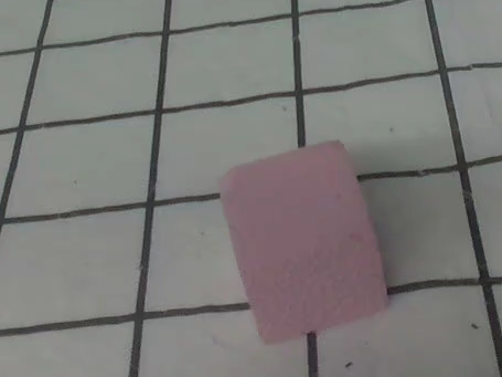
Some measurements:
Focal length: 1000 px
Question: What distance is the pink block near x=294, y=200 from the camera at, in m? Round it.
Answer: approx. 0.25m

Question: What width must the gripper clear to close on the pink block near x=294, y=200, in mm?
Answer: approx. 35mm

